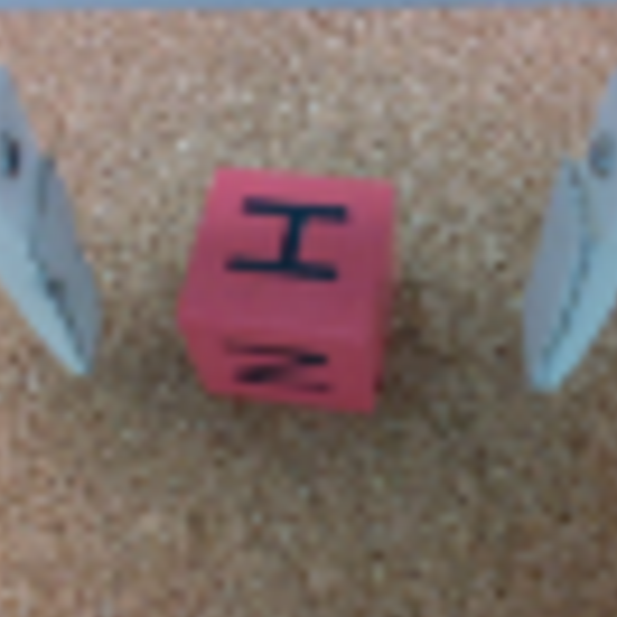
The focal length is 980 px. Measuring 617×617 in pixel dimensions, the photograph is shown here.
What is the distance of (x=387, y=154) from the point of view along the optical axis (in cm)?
23.6

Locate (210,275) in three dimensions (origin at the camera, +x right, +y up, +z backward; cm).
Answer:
(-1.7, 0.6, -17.1)

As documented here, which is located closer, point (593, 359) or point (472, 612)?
point (472, 612)

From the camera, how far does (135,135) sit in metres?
0.245

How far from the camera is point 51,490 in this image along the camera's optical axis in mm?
199

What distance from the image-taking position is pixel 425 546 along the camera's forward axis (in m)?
0.188

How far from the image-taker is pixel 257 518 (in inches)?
7.60

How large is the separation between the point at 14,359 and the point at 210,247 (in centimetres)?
6.7

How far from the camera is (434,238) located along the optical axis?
0.732 feet

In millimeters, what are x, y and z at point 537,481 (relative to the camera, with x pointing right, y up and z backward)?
(45, -34, -193)

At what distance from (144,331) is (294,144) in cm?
6.0

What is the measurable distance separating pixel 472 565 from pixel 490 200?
0.280 ft

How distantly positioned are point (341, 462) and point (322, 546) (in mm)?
18

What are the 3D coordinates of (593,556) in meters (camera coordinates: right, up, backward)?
(0.054, -0.047, -0.185)

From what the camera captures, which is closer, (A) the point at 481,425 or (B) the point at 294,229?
(B) the point at 294,229

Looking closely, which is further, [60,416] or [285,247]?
[60,416]

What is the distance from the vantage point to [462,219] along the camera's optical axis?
0.225 metres

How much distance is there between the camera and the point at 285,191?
0.177 m

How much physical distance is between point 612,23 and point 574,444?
0.116m

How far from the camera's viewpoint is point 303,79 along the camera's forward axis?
25.0 cm

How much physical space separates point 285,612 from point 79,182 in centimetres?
11.5
